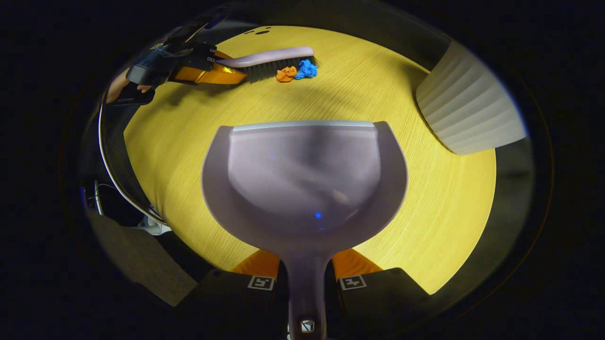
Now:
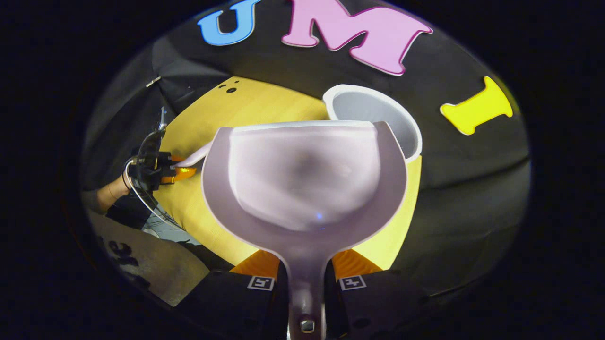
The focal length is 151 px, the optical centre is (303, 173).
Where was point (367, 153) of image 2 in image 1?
moved
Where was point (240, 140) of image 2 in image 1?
moved
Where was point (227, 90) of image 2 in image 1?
[256, 33]
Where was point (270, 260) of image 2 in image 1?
on the gripper
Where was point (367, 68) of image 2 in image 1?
out of view
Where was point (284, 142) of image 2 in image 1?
moved
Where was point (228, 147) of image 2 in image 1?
moved
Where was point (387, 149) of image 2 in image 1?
moved
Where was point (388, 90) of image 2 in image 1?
out of view
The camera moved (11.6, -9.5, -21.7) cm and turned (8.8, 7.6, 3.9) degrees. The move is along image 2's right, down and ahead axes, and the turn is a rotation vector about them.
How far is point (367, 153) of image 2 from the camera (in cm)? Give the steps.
Same point in image 1: it moved, so can't triangulate
Estimated depth ≈ 17.1 cm
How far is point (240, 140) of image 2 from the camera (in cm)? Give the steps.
Same point in image 1: it moved, so can't triangulate
Estimated depth ≈ 17.9 cm
